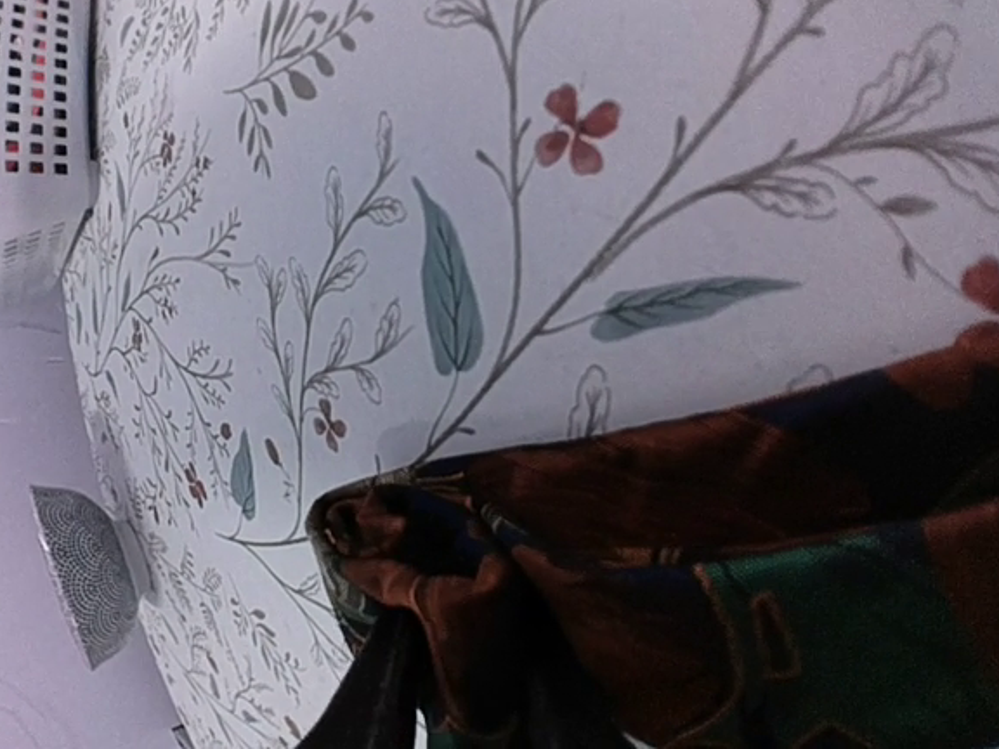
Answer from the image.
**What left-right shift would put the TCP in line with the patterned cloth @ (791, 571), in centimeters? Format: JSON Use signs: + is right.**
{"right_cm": 3.2}

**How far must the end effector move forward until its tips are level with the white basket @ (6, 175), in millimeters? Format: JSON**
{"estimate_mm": 160}

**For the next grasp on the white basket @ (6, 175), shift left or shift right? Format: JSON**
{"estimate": "left"}

